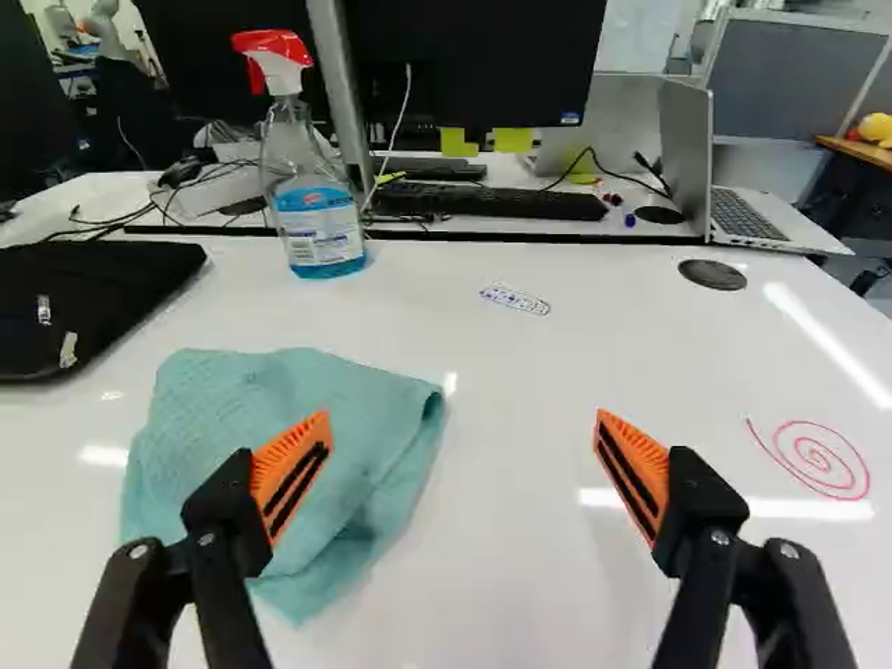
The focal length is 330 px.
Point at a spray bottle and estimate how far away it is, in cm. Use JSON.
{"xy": [308, 191], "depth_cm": 40.5}
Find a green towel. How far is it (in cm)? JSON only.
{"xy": [220, 403], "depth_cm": 24.7}
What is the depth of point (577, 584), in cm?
19.2
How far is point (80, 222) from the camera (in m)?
0.64
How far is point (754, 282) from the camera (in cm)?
46.8
